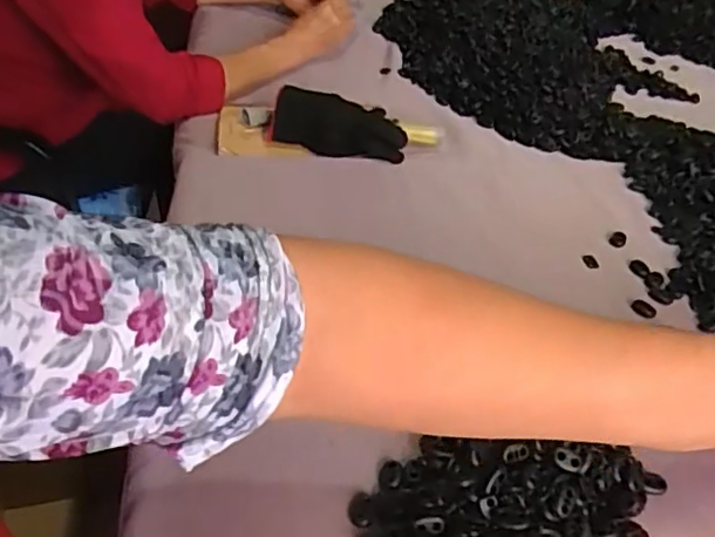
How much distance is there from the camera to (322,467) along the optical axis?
0.463 metres

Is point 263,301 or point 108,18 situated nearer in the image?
point 263,301

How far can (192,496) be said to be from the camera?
0.443 metres

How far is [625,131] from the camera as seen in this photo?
0.825m

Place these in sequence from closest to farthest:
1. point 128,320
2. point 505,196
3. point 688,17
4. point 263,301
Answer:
point 128,320 < point 263,301 < point 505,196 < point 688,17

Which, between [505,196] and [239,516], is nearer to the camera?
[239,516]

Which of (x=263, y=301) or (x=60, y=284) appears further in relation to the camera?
(x=263, y=301)

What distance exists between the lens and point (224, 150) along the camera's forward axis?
757 millimetres

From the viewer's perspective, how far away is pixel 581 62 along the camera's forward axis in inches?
38.42

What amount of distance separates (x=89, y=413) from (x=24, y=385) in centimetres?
2.7

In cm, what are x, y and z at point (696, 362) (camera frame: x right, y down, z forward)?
(16.3, 4.5, 32.0)

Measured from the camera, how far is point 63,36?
2.597 feet

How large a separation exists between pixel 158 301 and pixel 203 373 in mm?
34

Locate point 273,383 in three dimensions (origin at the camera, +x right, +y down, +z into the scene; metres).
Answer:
(-0.035, 0.048, 0.275)

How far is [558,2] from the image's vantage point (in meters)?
1.134

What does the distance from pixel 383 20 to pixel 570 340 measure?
0.873 m

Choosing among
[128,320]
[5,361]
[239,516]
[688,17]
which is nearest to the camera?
[5,361]

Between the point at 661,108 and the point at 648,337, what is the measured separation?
0.766 meters

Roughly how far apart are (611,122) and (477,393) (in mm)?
649

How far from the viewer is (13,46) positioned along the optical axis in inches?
32.74

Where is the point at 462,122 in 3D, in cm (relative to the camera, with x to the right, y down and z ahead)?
(14.0, -19.4, 88.5)

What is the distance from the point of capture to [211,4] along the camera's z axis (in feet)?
3.704

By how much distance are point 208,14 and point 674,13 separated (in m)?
0.791
